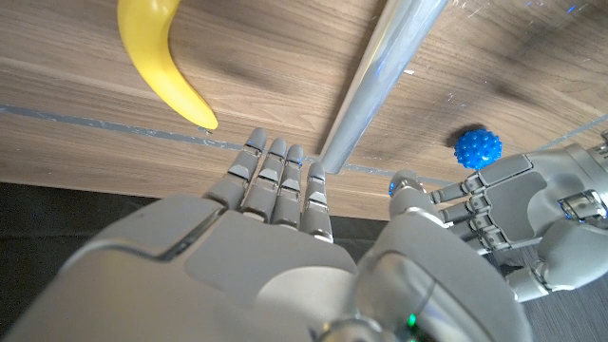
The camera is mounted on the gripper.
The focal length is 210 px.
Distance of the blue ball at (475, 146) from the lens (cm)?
32.1 centimeters
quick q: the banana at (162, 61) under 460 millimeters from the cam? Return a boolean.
true
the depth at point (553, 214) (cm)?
21.2 centimeters
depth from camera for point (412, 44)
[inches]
7.4 inches
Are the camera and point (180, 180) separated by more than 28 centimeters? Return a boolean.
true
